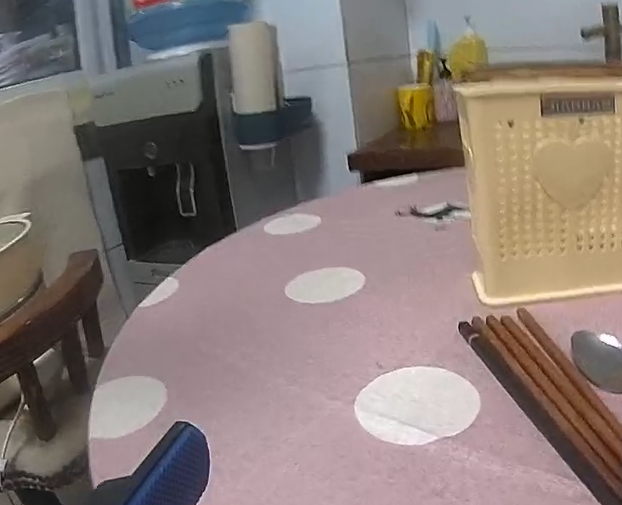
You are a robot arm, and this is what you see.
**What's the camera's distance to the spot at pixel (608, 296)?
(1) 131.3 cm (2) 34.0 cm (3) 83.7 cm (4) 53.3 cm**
(2) 34.0 cm

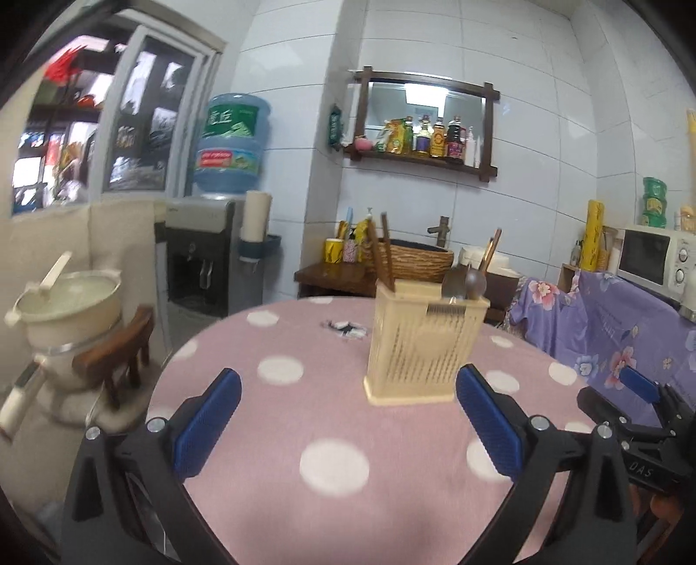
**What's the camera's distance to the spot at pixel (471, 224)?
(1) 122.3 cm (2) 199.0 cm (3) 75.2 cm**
(1) 122.3 cm

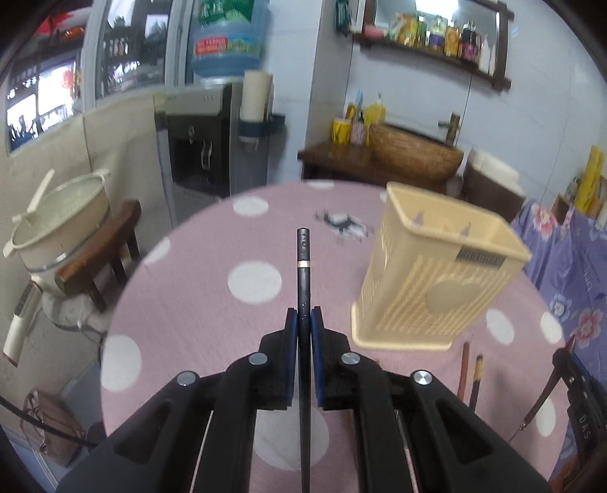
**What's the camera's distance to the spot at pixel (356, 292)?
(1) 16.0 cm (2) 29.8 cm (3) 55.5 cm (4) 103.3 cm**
(2) 29.8 cm

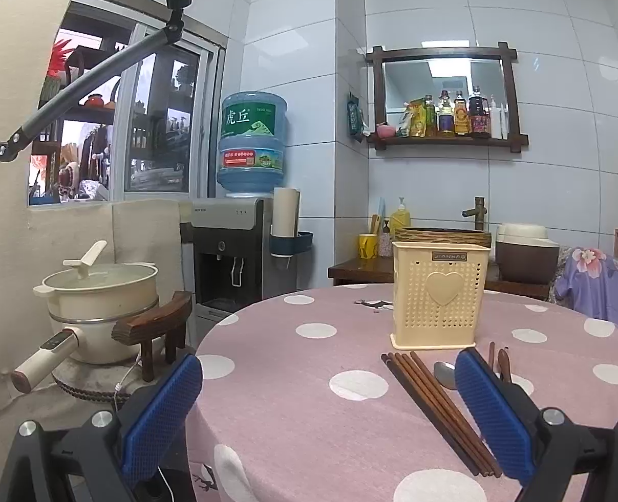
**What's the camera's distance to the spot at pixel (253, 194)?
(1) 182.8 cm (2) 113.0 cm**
(2) 113.0 cm

